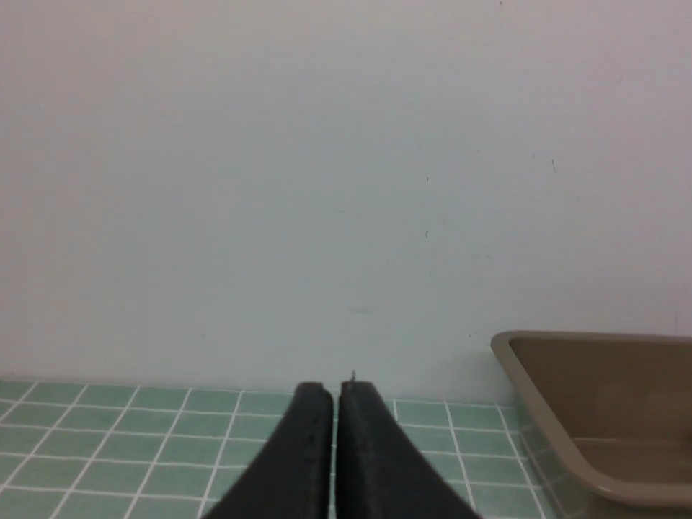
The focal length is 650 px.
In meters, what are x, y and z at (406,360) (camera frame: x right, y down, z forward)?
(0.054, 0.090, 0.583)

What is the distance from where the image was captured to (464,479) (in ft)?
1.566

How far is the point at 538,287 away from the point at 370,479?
50.9 cm

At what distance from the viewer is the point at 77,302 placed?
548 mm

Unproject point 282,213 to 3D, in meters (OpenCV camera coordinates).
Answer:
(-0.052, -0.038, 0.530)

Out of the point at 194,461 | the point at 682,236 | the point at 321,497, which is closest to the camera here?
the point at 321,497

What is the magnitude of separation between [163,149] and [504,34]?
27.3 cm

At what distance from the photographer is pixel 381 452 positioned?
8.9cm

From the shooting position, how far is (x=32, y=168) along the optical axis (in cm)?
50.9

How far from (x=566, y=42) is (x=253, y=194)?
264mm

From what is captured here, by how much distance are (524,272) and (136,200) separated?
0.328 m

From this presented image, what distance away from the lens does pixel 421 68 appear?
49.6cm

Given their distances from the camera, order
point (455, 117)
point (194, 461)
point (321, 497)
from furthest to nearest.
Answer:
1. point (455, 117)
2. point (194, 461)
3. point (321, 497)

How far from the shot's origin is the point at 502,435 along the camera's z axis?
54.2 cm

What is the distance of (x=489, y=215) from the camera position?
540mm

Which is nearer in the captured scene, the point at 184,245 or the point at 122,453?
the point at 122,453

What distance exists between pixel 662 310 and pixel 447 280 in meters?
0.191

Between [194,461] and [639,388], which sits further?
[639,388]

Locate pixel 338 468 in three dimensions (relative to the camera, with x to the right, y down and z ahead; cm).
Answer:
(-0.1, 3.4, 10.6)

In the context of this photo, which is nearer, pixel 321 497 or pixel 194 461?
pixel 321 497

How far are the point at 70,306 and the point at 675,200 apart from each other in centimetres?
51.2

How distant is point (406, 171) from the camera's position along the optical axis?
52.4cm

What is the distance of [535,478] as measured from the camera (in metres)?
0.489
